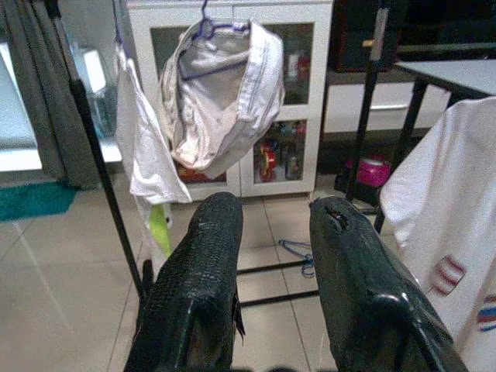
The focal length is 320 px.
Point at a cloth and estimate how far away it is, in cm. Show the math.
Pixel: (215, 115)
Opposite edges: (181, 162), (257, 23)
Size in pixels = √((257 − 181)² + (162 − 23)²) = 158 px
Actual size ≈ 31.7 cm
Distance from the camera = focal length × actual size / size in pixels = 320 × 31.7 / 158 = 64.2 cm
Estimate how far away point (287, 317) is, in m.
0.941
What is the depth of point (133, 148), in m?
0.619
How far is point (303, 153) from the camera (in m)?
1.384
